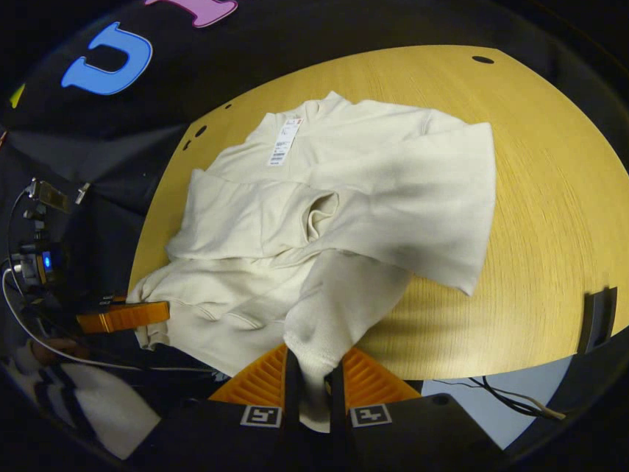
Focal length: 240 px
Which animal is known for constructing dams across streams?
The beaver is known for constructing dams across streams.
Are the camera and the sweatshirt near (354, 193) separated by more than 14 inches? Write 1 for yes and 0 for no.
0
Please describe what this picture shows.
A cream-coloured garment with a tag lies on a wooden table while a gripper with orange fingers holds part of its fabric.
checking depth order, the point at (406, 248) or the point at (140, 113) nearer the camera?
the point at (406, 248)
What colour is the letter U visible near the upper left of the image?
The letter U is blue.
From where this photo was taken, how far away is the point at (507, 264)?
approximately 7.1 inches
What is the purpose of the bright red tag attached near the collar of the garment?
The tag is white, not red.
